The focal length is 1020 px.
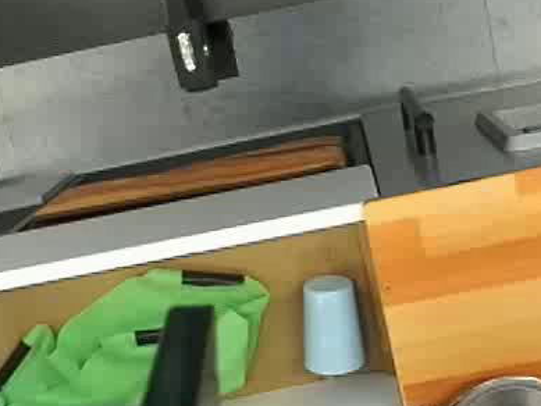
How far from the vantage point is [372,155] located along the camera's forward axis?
98.1cm

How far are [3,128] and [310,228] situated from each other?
715mm

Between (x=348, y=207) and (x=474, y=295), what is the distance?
111mm

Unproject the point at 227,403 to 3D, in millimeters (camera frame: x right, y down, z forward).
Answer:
(-35, 165, 834)

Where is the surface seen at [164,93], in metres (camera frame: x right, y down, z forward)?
(-0.132, -0.138, 1.304)

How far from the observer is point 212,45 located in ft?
1.904

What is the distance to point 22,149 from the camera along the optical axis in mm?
1344

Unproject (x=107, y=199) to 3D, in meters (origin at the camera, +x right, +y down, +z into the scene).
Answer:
(-0.164, -0.003, 1.044)

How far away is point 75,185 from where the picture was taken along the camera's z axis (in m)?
1.240

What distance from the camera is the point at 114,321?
33.43 inches

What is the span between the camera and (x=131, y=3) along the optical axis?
58.7 centimetres

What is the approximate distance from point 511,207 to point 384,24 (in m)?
0.604

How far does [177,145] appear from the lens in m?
1.313

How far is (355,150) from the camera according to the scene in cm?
104.7

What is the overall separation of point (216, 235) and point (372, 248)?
4.77 inches

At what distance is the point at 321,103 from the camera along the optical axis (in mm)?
1280
